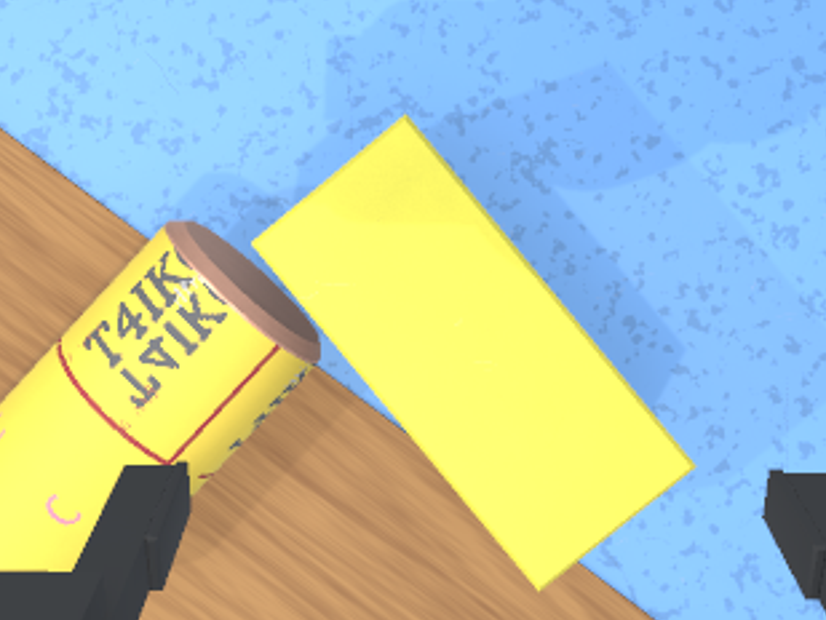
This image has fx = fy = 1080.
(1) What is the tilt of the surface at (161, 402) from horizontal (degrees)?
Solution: 13
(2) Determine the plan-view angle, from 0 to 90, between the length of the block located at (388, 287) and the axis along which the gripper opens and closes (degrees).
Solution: 50
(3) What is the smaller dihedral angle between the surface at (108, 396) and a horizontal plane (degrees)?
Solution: 10
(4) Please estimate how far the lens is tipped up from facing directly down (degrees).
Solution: 5
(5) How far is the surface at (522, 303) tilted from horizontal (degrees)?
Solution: 0
